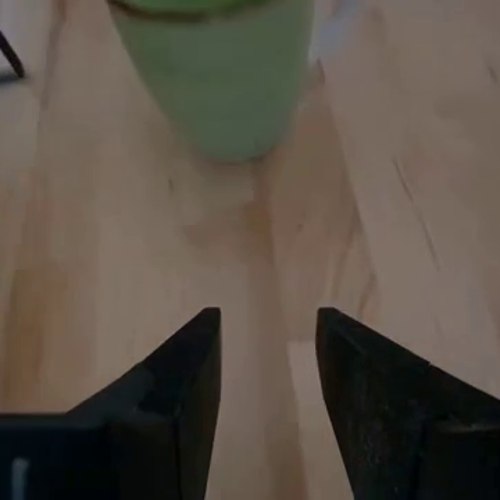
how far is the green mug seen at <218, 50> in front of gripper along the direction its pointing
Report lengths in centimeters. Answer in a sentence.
The green mug seen at <218, 50> lies ahead of the gripper tips, along the gripper axis, by 9 cm.
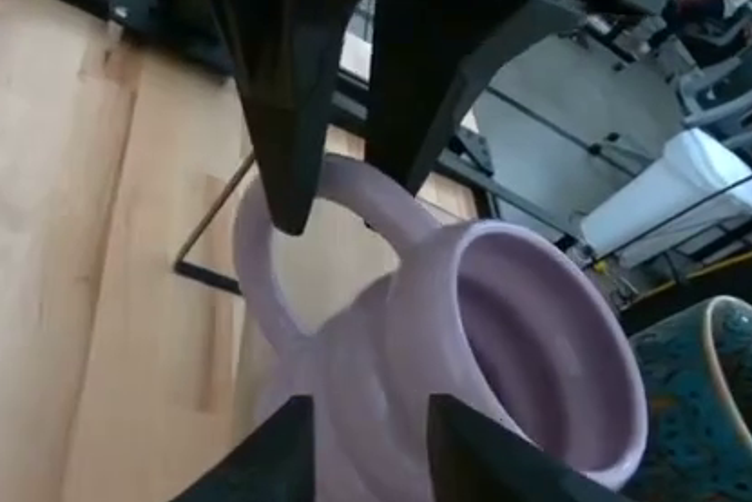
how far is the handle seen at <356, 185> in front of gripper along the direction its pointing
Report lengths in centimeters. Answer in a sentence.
The handle seen at <356, 185> lies ahead of the gripper tips, along the gripper axis, by 8 cm.
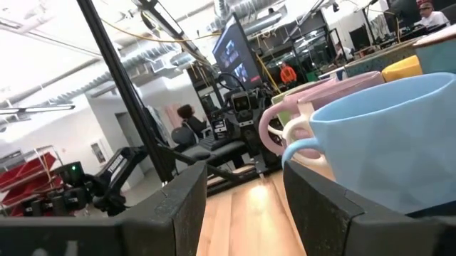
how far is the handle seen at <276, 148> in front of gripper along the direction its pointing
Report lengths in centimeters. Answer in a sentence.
The handle seen at <276, 148> lies ahead of the gripper tips, along the gripper axis, by 24 cm.
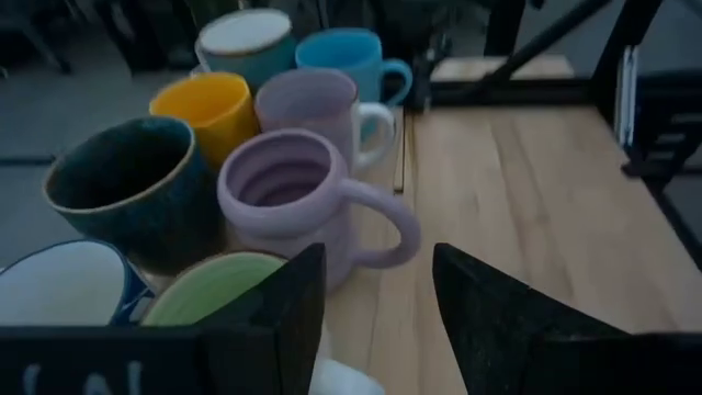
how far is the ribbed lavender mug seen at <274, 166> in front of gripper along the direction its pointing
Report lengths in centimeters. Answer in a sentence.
The ribbed lavender mug seen at <274, 166> lies ahead of the gripper tips, along the gripper axis, by 16 cm.
